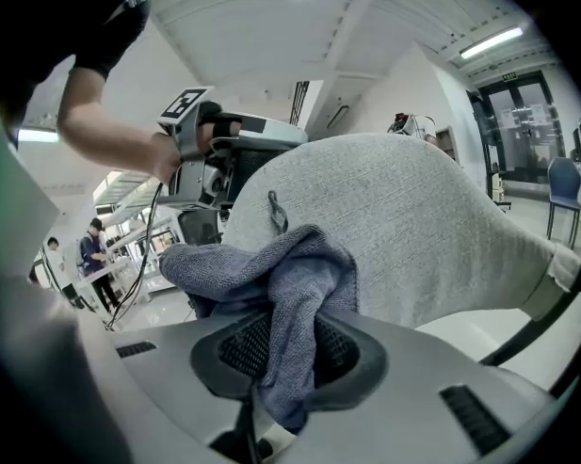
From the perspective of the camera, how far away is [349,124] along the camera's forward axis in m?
3.544

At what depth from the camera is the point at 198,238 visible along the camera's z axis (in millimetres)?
1468

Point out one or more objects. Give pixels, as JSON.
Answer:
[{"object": "crumpled blue-grey terry cloth", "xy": [268, 275]}]

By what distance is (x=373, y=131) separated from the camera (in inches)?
109.22

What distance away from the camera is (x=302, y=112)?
3355 millimetres

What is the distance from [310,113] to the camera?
2.927 meters

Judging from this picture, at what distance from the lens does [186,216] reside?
56.29 inches

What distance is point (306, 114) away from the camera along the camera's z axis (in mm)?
3161

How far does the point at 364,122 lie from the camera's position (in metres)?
2.924
